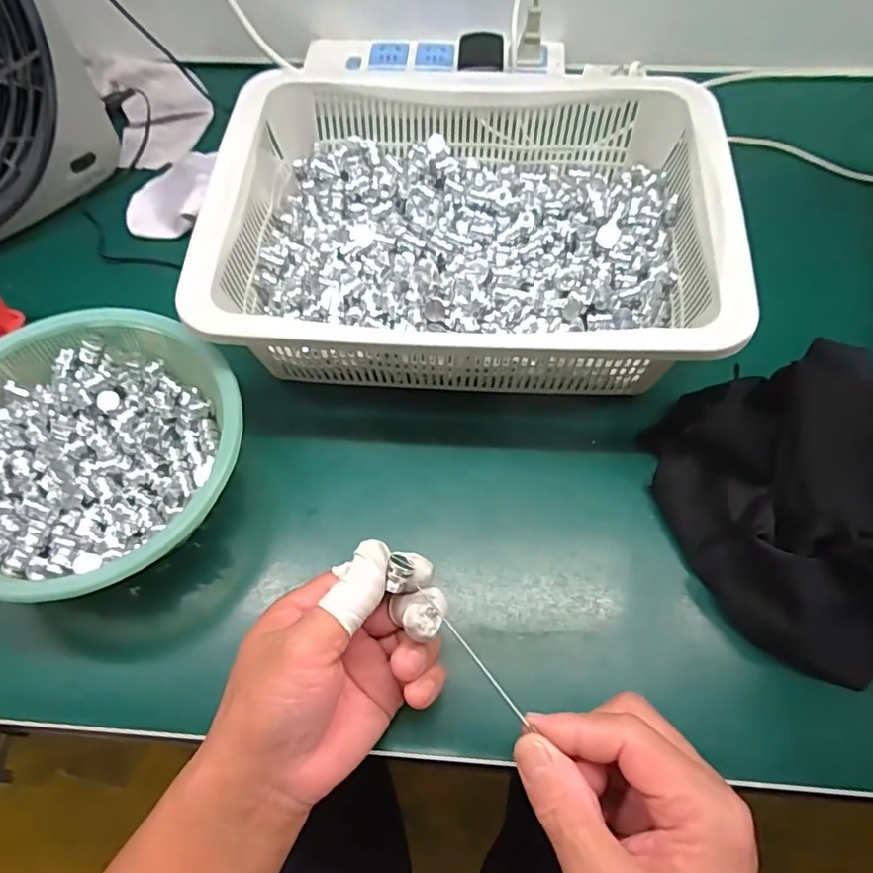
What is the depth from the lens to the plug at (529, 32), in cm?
49.2
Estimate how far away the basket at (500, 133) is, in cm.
40.7
